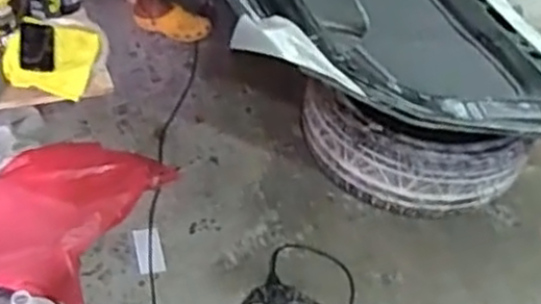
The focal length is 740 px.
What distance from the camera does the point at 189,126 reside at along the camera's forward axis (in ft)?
7.022

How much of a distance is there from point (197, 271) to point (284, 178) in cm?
39.0

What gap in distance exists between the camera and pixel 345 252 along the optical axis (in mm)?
1912

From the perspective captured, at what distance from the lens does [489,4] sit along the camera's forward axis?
7.584ft

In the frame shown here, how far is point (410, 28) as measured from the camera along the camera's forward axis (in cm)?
214.4

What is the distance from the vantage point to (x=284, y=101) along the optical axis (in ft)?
7.412

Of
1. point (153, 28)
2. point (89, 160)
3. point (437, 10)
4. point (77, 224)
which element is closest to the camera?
point (77, 224)

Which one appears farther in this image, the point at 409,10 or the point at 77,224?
the point at 409,10

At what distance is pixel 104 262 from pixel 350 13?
903mm

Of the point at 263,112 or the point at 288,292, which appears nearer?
the point at 288,292

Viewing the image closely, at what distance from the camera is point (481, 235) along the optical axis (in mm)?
2015

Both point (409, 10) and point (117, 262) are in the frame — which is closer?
point (117, 262)

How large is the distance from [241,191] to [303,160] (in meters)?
0.224

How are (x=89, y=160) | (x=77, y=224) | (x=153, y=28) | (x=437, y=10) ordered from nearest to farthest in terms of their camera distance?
(x=77, y=224), (x=89, y=160), (x=437, y=10), (x=153, y=28)

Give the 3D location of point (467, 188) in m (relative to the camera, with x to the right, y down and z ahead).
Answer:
(0.503, 0.097, 1.927)

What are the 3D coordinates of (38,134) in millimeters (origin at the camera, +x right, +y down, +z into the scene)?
(-646, -48, 2025)

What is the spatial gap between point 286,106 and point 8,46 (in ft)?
2.872

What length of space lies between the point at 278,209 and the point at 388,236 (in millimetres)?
296

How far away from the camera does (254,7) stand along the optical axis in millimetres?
1811

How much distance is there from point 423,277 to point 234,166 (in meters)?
0.593

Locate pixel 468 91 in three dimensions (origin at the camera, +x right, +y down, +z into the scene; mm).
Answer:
(520, -158, 1999)

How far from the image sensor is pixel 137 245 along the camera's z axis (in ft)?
6.005

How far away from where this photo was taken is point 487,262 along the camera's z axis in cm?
194.5
